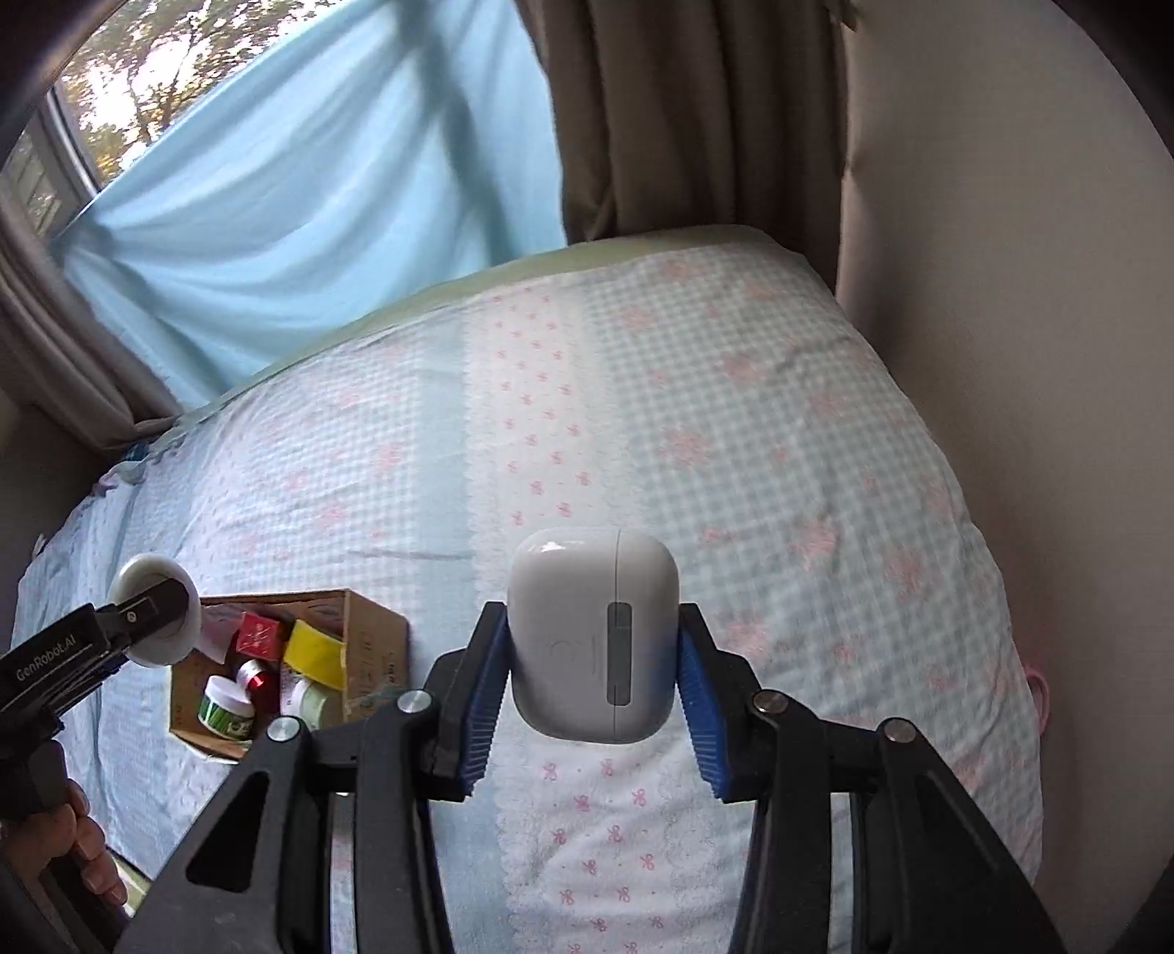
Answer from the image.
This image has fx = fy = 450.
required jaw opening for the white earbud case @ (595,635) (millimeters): 39
